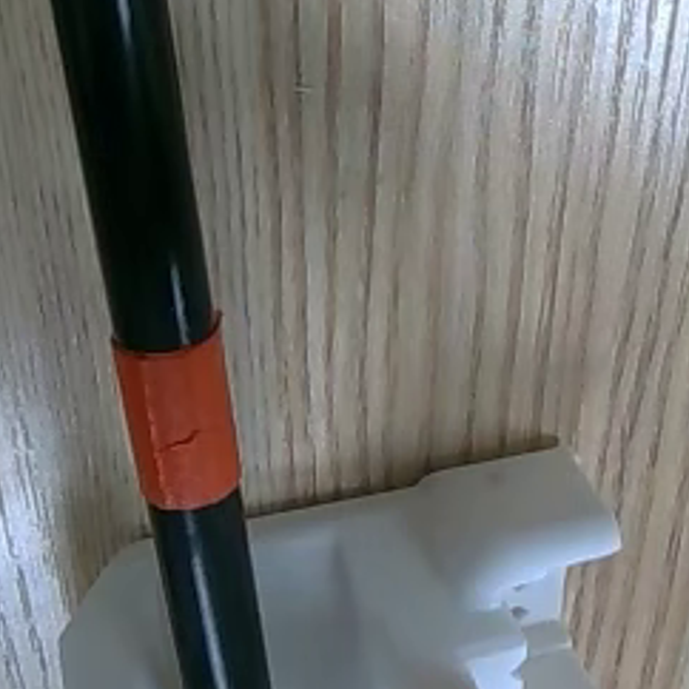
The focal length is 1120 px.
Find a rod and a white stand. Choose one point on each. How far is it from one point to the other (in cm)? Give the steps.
Rod: pixel (115, 123), depth ~ 11.1 cm
White stand: pixel (360, 607), depth ~ 16.6 cm
Offset across the image ~ 6.8 cm
Depth offset = 16.6 - 11.1 = 5.5 cm
Straight-line distance = sqrt(offset across the image**2 + depth offset**2) = sqrt(6.8**2 + 5.5**2) = 8.7 cm
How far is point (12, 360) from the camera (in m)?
0.15
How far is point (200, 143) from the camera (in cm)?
14.3
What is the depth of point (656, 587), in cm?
21.4
